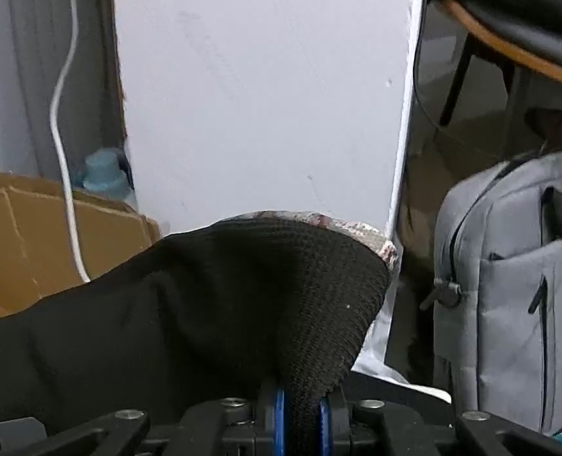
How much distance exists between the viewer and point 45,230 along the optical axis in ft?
1.660

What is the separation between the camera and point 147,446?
0.264 ft

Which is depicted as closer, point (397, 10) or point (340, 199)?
point (397, 10)

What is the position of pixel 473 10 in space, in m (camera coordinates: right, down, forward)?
(0.174, -0.205, 0.392)

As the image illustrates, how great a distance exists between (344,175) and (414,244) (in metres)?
0.332

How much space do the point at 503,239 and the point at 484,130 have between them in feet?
1.443

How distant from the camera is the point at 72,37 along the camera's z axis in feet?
2.195

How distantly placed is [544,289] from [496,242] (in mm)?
76

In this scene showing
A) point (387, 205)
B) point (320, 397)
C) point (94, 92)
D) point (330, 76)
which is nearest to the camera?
point (320, 397)

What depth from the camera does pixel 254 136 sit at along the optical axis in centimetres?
37.5

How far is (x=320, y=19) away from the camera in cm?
31.4

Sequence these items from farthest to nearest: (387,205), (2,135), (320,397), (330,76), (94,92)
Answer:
1. (94,92)
2. (2,135)
3. (387,205)
4. (330,76)
5. (320,397)

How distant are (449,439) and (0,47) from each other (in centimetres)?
71.4

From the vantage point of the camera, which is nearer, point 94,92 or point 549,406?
point 549,406

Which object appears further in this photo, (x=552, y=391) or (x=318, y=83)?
(x=552, y=391)

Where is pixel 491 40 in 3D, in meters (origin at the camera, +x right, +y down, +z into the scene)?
(0.179, -0.166, 0.370)

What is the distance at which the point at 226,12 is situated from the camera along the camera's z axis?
0.330m

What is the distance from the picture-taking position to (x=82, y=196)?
1.558 ft

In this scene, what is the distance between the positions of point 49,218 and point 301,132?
0.305m

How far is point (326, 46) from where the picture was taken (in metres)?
0.323

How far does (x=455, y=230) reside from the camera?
1.255 ft

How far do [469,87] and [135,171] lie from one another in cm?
64.2

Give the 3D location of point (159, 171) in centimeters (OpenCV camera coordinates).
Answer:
(-10.7, -5.1, 41.8)
